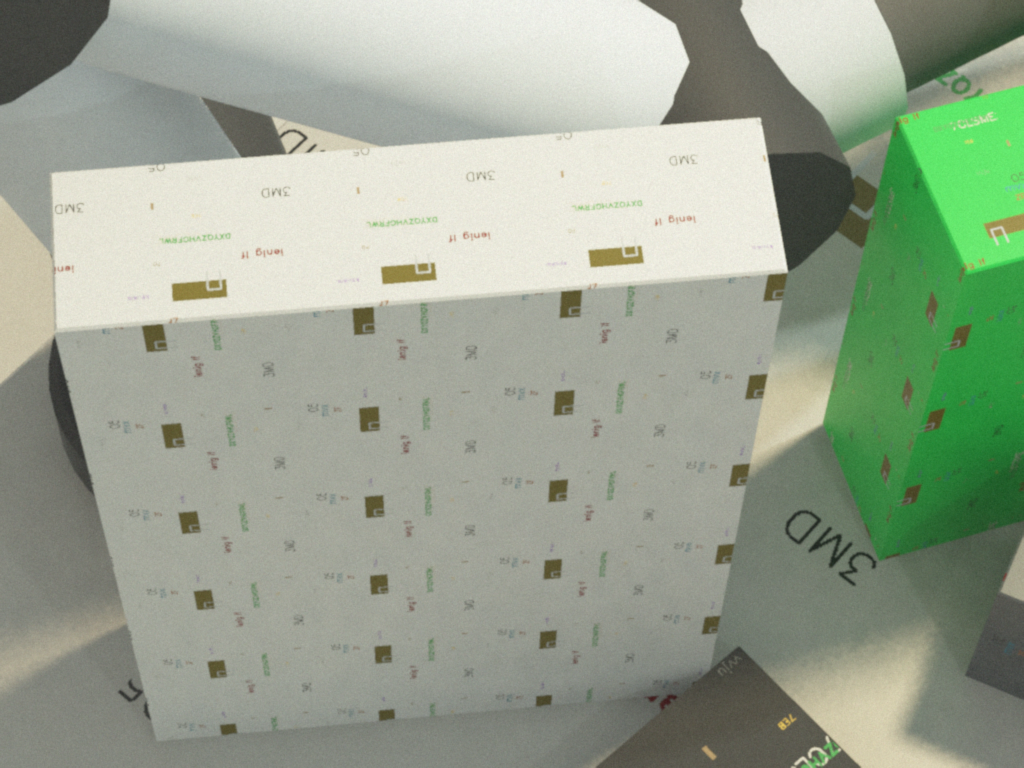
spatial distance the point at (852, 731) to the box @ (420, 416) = 27.1 centimetres
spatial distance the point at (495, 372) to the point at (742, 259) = 7.9 centimetres
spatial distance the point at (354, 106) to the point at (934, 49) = 21.8 centimetres
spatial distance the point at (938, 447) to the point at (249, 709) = 25.4 centimetres
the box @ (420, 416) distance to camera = 80.8 centimetres
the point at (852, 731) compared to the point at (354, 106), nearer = The point at (354, 106)
